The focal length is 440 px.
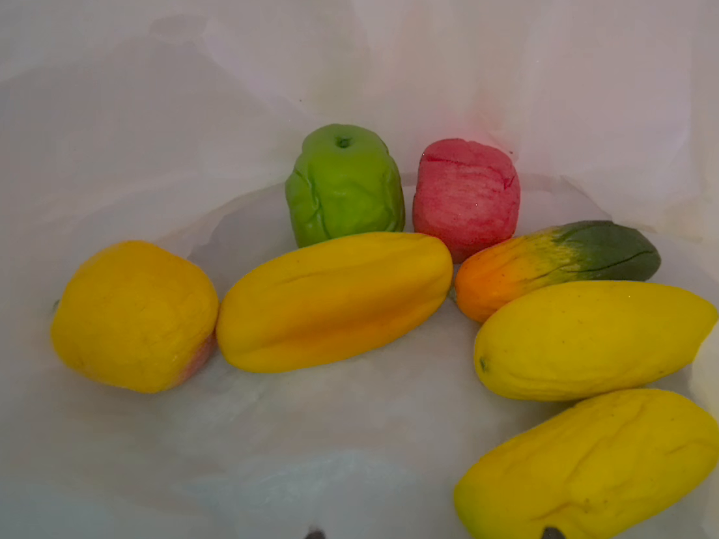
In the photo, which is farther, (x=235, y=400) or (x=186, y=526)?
(x=235, y=400)

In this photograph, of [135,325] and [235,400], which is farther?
[235,400]

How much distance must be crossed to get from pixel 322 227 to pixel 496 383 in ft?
0.407

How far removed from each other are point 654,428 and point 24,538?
26.5 cm

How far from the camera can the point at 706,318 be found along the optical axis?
19.2cm

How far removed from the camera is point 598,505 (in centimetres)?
14.7

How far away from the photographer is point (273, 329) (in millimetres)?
218

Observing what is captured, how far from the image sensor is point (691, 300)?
0.197 meters

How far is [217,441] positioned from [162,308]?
6.6 cm

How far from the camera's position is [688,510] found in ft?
0.579

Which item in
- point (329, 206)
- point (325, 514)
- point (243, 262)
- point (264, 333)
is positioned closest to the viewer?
point (325, 514)

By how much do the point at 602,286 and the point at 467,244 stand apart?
77mm

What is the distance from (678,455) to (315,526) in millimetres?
156

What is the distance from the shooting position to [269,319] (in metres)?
0.218

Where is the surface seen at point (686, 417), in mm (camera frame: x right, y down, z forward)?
(140, 59, 164)

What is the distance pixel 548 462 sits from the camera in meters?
0.159

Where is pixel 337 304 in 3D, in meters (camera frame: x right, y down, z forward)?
(-0.009, 0.017, 0.220)

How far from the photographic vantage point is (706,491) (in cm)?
18.1

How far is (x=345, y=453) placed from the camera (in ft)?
0.689

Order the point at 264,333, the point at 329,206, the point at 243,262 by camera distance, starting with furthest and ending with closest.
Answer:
the point at 243,262
the point at 329,206
the point at 264,333

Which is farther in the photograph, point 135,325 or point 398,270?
point 398,270

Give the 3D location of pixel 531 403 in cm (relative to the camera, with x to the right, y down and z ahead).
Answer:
(9.3, 6.7, 21.8)
